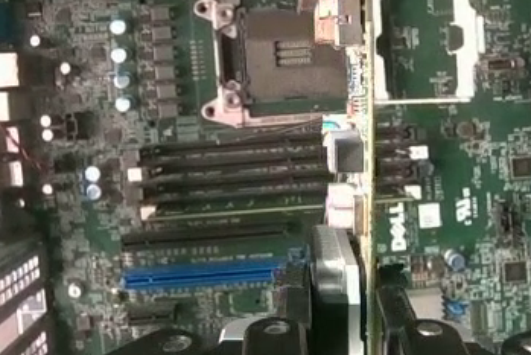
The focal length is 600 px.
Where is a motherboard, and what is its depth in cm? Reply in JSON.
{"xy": [197, 124], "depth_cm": 32.6}
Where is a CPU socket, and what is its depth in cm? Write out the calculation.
Pixel: (277, 78)
Edge pixels: (215, 59), (338, 50)
Apparent size = √((338 - 215)² + (59 - 50)²) = 123 px
Actual size ≈ 6.6 cm
Distance from the camera = focal length × actual size / apparent size = 600 × 6.6 / 123 = 32.2 cm
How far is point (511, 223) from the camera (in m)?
0.33
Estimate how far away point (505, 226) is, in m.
0.32
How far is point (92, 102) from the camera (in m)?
0.33
